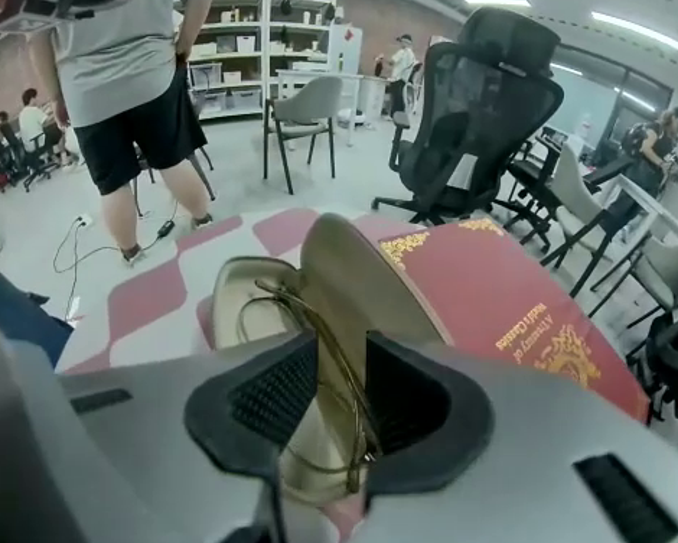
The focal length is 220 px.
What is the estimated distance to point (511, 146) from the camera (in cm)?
63.2

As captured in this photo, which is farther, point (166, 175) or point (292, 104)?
point (292, 104)

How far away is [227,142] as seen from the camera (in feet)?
6.642

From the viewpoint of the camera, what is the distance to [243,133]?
2222 mm

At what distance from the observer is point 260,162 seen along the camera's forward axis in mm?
1752

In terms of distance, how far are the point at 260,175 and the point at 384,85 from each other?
3.395 meters

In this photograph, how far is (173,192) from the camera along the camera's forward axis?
834 millimetres

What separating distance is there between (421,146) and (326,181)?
3.328 feet

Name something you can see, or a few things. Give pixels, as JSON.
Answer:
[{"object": "case", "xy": [364, 276]}]

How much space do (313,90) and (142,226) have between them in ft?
4.489

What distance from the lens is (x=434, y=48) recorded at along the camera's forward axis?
412 millimetres

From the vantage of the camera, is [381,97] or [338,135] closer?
[338,135]

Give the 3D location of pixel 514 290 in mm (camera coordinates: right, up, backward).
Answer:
(147, -22, -157)

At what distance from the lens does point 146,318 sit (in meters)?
0.165

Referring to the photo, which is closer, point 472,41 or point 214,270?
point 214,270

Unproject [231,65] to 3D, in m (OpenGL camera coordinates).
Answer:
(-1.589, 2.842, -2.035)

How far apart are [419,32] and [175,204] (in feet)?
17.138

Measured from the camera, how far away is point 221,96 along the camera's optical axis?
7.202 ft
